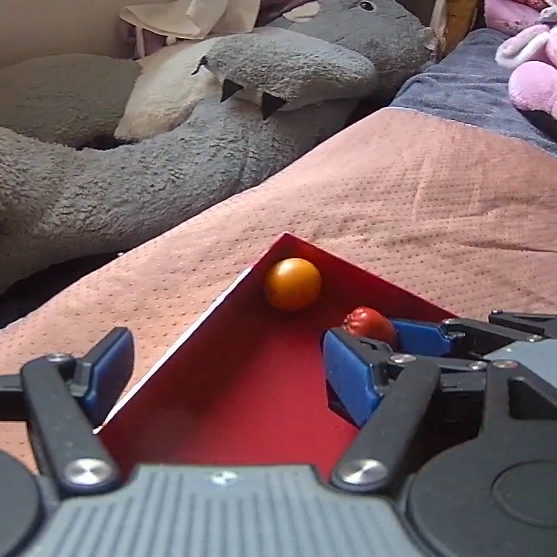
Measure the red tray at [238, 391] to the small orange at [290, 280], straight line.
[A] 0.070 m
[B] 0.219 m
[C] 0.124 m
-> A
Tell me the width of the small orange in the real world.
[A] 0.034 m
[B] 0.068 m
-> A
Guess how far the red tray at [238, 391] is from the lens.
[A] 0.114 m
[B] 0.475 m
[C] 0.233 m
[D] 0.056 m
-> C
